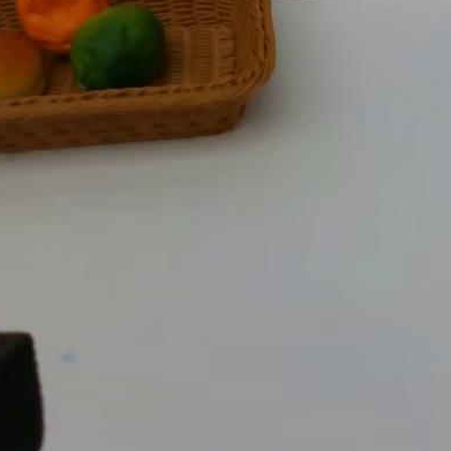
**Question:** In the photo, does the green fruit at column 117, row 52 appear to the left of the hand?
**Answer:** Yes

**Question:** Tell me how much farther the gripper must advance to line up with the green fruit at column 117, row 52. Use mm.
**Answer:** 424 millimetres

